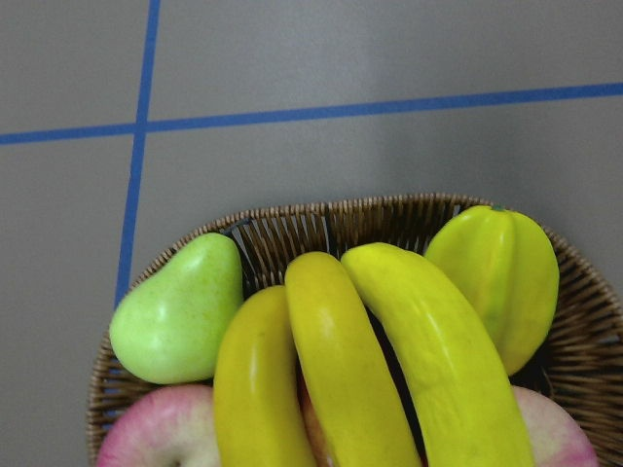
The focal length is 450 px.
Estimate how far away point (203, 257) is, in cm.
25.9
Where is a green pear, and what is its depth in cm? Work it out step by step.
Position in the image: (169, 325)
Endpoints: (149, 380), (208, 232)
Size in the image = √((208 − 149)² + (380 − 232)²) = 159 px
Real size ≈ 8.8 cm
Depth = focal length × real size ÷ size in the image = 450 × 8.8 ÷ 159 = 24.9 cm
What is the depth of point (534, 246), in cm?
23.2
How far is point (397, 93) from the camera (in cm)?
33.8
